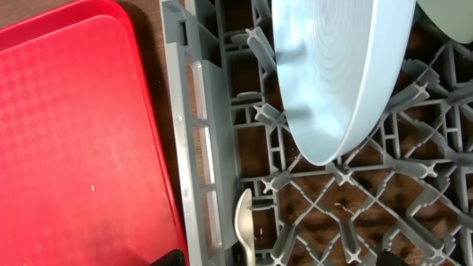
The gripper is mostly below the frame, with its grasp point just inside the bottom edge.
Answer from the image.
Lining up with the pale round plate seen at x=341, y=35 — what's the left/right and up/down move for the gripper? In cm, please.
Right by 3.8 cm / up by 6.6 cm
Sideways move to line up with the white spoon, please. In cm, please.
Left by 3.4 cm
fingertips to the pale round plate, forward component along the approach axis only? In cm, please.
About 12.5 cm
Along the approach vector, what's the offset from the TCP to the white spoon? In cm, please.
About 14.8 cm
